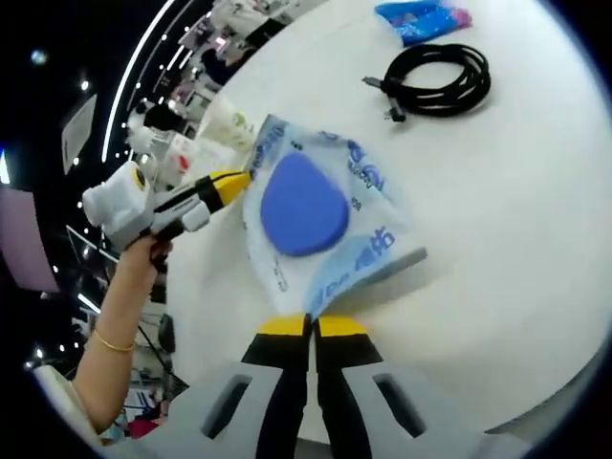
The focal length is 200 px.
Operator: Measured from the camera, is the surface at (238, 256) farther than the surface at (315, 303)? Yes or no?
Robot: yes
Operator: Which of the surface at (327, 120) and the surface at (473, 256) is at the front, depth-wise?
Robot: surface at (473, 256)
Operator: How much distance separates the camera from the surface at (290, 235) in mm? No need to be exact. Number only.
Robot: 156
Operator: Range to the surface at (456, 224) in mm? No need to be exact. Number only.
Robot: 95
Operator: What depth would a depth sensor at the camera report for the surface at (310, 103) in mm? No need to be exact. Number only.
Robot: 221
